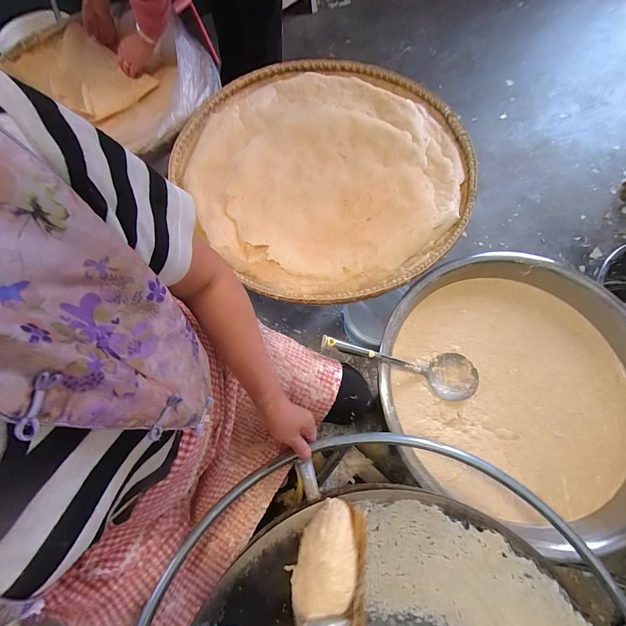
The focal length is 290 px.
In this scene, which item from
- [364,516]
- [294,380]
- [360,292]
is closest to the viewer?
[364,516]

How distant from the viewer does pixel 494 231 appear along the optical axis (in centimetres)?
112.8

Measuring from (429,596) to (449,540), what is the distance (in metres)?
0.07

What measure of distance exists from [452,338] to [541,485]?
0.34 meters

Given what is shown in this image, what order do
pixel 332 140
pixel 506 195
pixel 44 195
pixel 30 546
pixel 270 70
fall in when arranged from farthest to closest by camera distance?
pixel 506 195, pixel 270 70, pixel 332 140, pixel 30 546, pixel 44 195

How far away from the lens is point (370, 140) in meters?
0.79

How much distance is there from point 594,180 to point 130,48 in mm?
1803

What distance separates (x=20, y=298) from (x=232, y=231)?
59.0 cm

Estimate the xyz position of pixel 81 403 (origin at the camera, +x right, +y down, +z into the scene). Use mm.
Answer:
(-156, 61, 195)

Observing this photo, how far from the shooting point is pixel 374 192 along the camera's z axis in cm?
74.5

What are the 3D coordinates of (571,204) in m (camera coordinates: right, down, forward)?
(1.025, -0.429, 1.150)

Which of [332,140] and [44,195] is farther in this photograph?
[332,140]

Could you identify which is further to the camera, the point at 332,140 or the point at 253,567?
the point at 332,140

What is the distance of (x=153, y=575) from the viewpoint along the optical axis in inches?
17.69

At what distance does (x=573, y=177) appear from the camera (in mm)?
1178

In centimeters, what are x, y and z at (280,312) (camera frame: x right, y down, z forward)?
(-12.4, -0.3, 109.8)

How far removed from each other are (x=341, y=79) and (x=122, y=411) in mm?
1033

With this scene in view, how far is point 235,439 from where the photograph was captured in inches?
21.60

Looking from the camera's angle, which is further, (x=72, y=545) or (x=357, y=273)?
(x=357, y=273)

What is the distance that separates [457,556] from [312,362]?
0.34 metres

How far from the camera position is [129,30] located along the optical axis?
0.95 meters

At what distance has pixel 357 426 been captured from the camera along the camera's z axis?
0.95m

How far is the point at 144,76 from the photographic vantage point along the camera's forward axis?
1027mm
